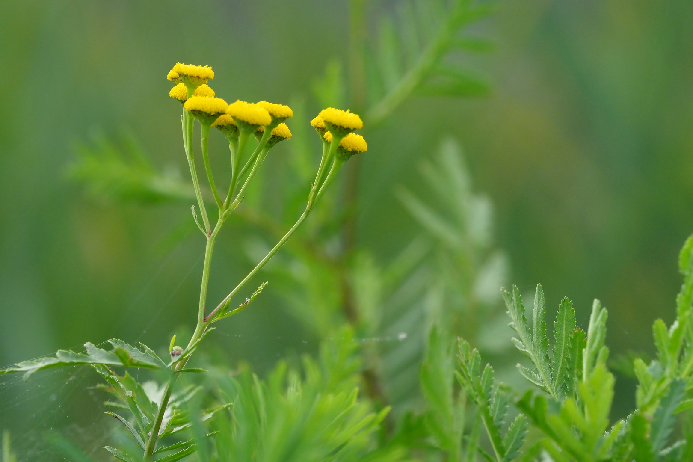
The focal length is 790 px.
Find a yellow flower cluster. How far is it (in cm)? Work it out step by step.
Pixel: (258, 112)
Opposite edges: (170, 90), (367, 145)
Span in pixels = sqrt((367 - 170)^2 + (145 - 90)^2) = 205 px
Physical span ≈ 4.8 cm
Depth = focal length * physical span / span in pixels = 790 * 4.8 / 205 = 18.5 cm
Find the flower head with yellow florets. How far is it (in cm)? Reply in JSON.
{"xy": [205, 108], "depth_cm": 17.9}
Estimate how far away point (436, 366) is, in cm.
17.0
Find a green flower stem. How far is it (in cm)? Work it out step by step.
Pixel: (193, 170)
Opposite edges: (185, 111), (208, 232)
Span in pixels = sqrt((208 - 185)^2 + (232 - 111)^2) = 123 px
Physical span ≈ 2.8 cm
Depth = focal length * physical span / span in pixels = 790 * 2.8 / 123 = 18.0 cm
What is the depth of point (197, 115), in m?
0.180
